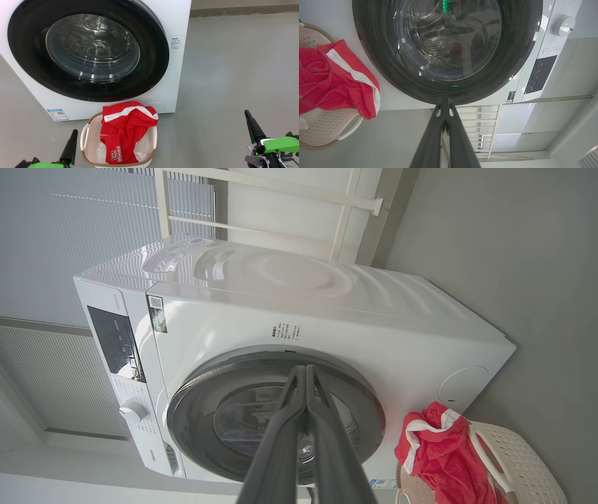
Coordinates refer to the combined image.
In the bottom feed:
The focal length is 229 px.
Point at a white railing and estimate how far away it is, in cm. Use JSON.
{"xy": [345, 200], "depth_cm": 111.7}
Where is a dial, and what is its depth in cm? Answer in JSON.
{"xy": [133, 411], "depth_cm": 51.1}
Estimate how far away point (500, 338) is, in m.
0.453
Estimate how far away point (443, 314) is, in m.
0.504
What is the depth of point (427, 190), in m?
0.900
